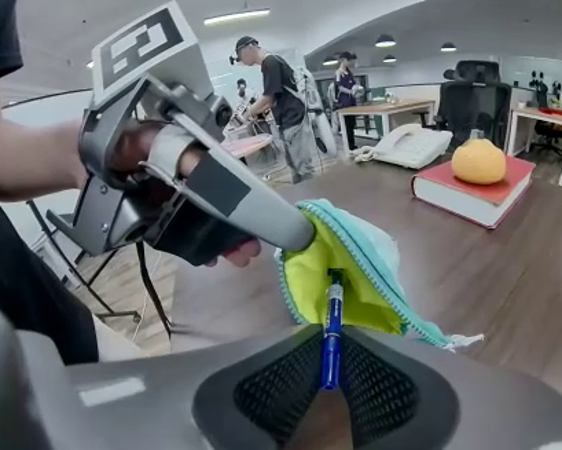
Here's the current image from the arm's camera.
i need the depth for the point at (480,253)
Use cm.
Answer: 19.4 centimeters
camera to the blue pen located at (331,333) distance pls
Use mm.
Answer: 103 millimeters
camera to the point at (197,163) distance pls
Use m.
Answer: 0.112 meters
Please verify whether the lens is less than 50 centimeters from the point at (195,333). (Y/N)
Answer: Y
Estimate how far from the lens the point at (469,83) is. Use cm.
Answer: 87.0 centimeters
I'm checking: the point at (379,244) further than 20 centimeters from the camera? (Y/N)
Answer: N
